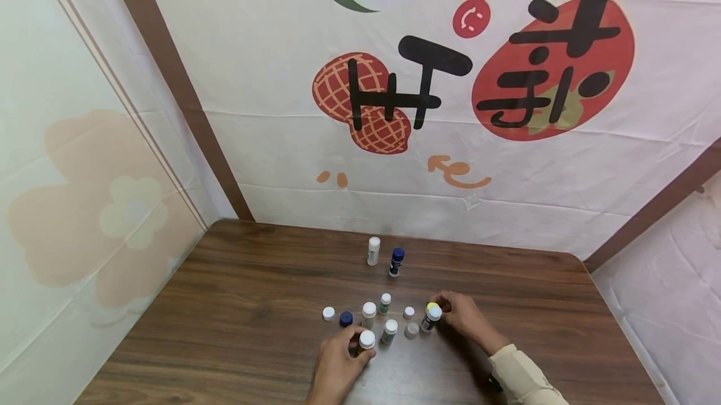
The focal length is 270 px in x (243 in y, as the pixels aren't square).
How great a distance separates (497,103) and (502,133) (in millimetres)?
69

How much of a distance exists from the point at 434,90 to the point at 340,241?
0.467 m

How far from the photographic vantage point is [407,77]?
441mm

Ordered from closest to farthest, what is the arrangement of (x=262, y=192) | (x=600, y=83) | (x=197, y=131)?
(x=600, y=83)
(x=197, y=131)
(x=262, y=192)

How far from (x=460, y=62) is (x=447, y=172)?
0.236 meters

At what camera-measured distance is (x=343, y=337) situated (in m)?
0.426

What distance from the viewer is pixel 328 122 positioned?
50.2 centimetres

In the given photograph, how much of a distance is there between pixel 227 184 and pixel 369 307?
459 millimetres

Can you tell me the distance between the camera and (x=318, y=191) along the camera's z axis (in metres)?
0.635

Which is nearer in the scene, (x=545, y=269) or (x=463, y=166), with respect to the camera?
(x=463, y=166)

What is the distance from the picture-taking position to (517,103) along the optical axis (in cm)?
46.6

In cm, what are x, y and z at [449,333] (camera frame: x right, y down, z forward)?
(15.5, 29.8, 55.2)

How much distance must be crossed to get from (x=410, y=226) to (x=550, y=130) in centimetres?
38.1

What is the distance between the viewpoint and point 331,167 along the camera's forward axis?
1.907 ft

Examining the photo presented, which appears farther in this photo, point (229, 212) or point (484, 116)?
point (229, 212)

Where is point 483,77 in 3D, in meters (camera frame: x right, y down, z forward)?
(0.178, -0.225, 0.439)

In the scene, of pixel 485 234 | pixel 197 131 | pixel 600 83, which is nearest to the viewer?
pixel 600 83

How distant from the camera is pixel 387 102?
47.6cm

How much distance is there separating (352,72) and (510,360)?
559 mm

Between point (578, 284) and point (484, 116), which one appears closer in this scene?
point (484, 116)

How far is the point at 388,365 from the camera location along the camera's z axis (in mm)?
507

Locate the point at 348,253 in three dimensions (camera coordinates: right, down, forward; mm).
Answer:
(-66, 149, 699)

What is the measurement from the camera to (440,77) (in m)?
0.442
